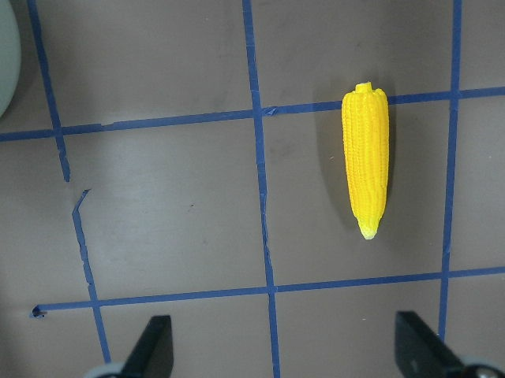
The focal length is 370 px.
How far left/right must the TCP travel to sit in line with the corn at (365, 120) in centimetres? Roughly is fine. right: 11
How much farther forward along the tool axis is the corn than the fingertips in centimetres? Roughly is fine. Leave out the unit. 25
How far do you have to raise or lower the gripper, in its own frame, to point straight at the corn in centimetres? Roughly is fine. up: 11
